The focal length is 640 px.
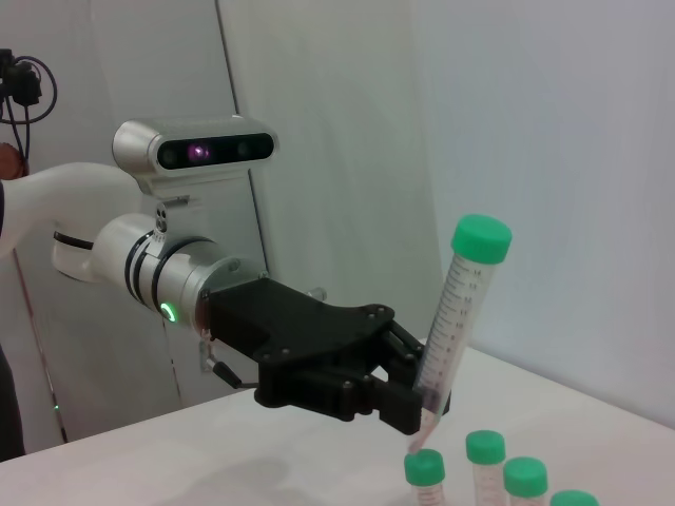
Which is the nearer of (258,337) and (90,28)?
(258,337)

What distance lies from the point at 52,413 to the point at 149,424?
1.599 meters

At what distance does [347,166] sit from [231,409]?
87.7cm

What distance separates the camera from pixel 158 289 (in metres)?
0.361

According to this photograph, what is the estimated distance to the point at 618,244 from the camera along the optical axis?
0.615m

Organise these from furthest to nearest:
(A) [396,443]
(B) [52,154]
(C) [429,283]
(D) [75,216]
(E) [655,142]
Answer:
(B) [52,154] → (C) [429,283] → (A) [396,443] → (E) [655,142] → (D) [75,216]

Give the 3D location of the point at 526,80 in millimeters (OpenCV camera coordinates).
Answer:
(194, -186, 686)

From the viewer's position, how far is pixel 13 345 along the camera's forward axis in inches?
81.01

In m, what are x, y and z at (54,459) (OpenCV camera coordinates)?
(-0.311, 0.219, 0.692)

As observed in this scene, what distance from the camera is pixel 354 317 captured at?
322mm

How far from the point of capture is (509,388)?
2.381 ft

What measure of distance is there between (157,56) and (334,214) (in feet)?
3.191

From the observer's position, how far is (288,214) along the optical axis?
6.659 ft

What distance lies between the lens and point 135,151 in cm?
30.4

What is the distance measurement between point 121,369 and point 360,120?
4.372 ft

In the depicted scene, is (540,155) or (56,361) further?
(56,361)

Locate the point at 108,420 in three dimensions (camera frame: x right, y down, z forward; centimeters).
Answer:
(-81.9, 57.4, 223.2)

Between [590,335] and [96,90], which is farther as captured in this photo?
[96,90]

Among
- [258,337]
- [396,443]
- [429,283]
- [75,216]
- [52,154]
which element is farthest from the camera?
[52,154]

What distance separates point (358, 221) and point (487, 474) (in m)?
1.209

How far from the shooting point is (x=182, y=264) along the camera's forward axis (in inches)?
13.94

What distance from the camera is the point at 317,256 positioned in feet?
6.054

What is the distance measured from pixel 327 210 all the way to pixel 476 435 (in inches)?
54.50
